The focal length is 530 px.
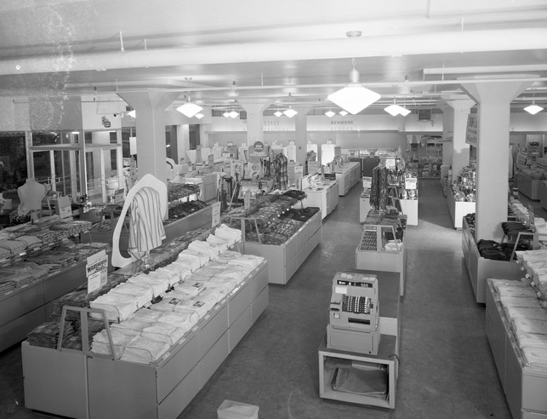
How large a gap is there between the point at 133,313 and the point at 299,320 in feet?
10.1

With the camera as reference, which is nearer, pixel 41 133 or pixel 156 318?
pixel 41 133

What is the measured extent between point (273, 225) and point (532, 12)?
22.6 ft

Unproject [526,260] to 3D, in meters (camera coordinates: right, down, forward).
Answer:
(3.27, 0.66, 6.80)

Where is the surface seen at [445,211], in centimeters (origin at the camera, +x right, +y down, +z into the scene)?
(587, 7, 1800)

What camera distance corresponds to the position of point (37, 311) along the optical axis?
754 centimetres

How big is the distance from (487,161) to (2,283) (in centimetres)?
860

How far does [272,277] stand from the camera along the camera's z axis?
991 cm

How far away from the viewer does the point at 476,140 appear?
10815mm

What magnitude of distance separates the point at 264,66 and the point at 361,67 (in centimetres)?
192

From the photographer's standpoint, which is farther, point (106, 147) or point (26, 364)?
point (106, 147)

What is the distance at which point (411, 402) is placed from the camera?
224 inches

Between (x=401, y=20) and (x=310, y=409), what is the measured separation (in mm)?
4081

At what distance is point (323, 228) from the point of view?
50.4 ft

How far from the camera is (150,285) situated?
604 centimetres

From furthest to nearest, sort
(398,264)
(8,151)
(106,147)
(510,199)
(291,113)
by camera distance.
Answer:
(291,113) → (106,147) → (510,199) → (398,264) → (8,151)

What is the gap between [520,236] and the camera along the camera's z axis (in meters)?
8.89

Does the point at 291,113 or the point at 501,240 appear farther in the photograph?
the point at 291,113

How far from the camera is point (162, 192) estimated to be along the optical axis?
275 inches

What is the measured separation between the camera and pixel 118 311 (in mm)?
5418

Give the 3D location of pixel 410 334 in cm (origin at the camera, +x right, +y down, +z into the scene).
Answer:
(196, 179, 758)

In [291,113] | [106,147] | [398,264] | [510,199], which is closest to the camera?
[398,264]

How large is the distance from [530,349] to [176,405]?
3510 mm
